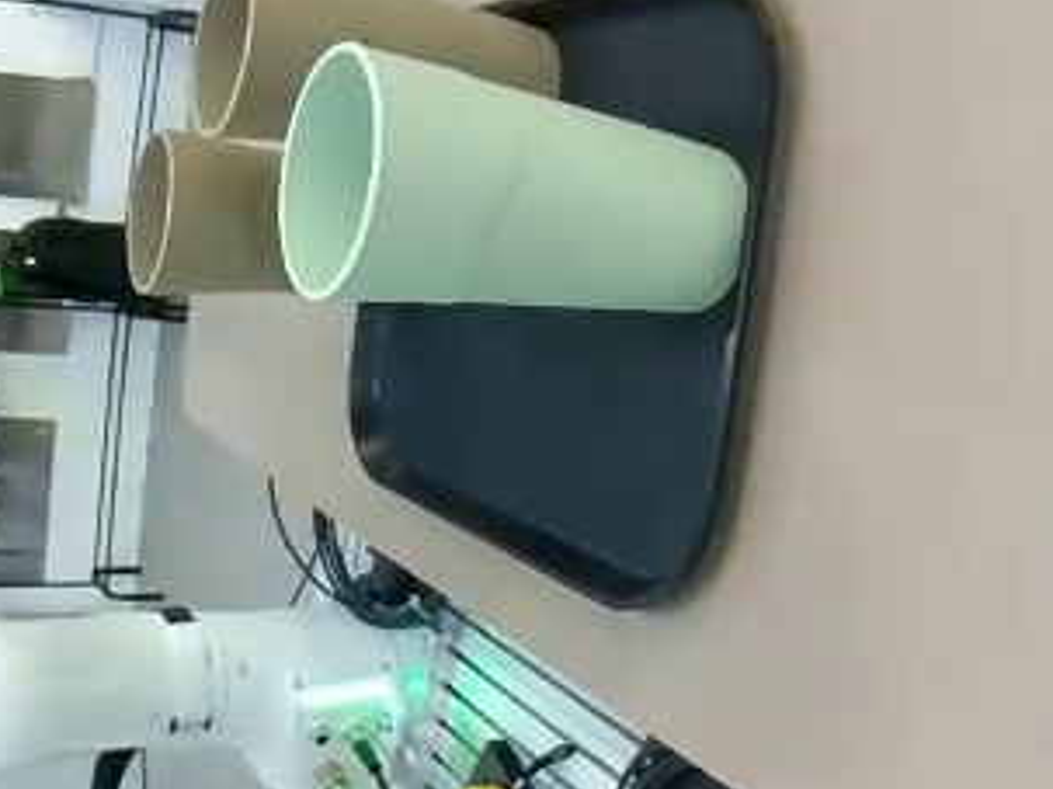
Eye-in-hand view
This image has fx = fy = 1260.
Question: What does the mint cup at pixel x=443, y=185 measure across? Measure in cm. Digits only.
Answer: 7.3

